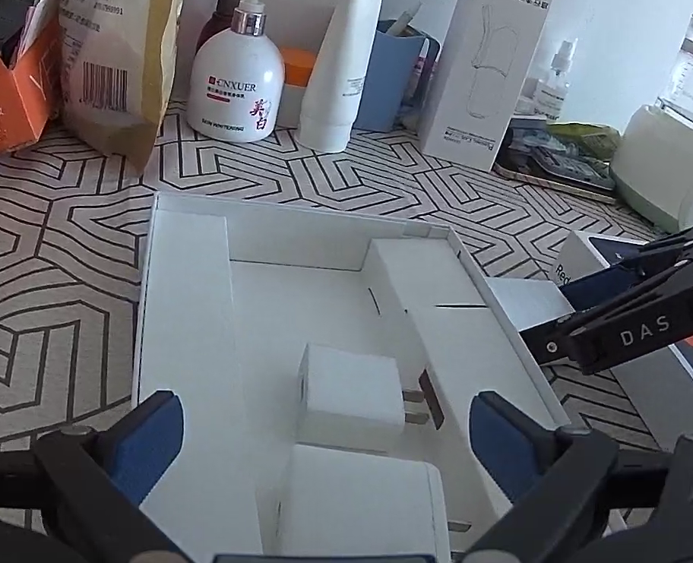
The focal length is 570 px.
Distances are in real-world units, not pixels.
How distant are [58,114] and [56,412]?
0.280 meters

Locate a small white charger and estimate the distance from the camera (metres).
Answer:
[349,392], 0.224 metres

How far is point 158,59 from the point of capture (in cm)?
31.8

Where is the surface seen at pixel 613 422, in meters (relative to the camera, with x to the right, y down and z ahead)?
(0.149, 0.079, 0.285)

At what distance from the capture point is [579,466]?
0.088 metres

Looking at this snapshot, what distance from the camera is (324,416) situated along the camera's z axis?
215 millimetres

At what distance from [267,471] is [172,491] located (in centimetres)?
5.4

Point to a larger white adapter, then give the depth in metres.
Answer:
[363,505], 0.174 metres

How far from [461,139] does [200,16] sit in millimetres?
272

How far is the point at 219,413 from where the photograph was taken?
0.190 m

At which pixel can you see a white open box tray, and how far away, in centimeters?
(182, 285), 23.9 centimeters

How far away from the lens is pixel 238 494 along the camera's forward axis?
0.166 meters

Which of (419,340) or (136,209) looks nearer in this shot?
(419,340)

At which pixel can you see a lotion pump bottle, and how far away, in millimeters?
(238, 79), 406 millimeters

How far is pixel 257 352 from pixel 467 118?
34.1 cm

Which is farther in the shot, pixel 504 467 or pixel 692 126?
pixel 692 126

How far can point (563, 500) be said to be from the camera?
75mm

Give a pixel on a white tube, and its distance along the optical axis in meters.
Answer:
(349,50), 0.416 meters

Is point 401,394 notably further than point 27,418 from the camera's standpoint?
Yes

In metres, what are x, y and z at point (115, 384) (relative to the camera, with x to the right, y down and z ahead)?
(-0.097, 0.044, 0.222)

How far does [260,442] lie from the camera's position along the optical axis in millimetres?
218

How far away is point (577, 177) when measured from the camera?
0.564m
